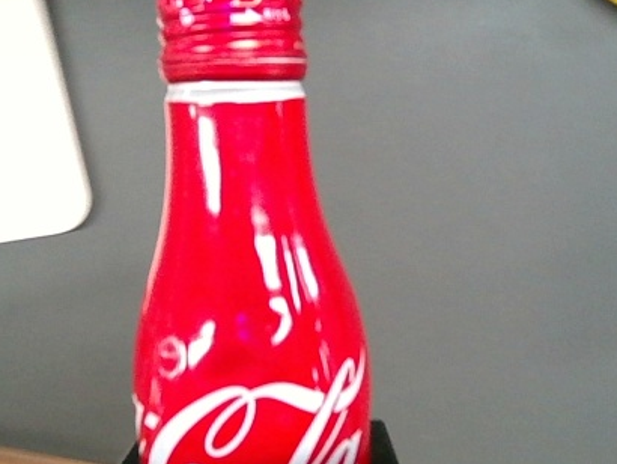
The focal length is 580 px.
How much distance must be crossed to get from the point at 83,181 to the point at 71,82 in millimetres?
89

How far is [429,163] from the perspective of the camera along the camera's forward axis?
547 mm

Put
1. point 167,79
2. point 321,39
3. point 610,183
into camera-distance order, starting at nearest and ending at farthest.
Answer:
point 167,79 → point 321,39 → point 610,183

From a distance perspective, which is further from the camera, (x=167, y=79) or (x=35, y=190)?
(x=35, y=190)

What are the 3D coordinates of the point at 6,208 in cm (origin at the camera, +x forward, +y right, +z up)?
(53.8, -28.4, 2.2)

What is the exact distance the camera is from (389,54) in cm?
52.4

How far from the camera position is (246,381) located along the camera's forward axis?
0.106 metres

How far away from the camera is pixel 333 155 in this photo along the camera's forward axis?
21.31 inches

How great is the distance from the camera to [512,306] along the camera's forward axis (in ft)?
1.912

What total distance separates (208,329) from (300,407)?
0.023 meters

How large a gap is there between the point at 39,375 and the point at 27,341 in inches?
1.54

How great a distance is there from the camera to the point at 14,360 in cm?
57.6

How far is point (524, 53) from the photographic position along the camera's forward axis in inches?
20.81

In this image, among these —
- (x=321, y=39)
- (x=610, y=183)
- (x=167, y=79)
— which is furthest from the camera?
(x=610, y=183)

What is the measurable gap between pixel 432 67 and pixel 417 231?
0.151 m

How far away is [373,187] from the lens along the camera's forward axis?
1.803 ft

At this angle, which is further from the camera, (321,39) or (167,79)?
(321,39)

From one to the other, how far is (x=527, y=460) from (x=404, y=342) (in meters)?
0.199

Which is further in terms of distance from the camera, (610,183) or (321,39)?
(610,183)

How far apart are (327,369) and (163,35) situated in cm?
7.1

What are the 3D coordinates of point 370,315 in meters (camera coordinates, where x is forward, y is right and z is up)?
(0.579, 0.062, -0.084)

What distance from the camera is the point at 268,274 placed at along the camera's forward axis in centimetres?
10.7

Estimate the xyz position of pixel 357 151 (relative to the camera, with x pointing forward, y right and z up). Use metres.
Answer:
(0.541, 0.045, 0.074)
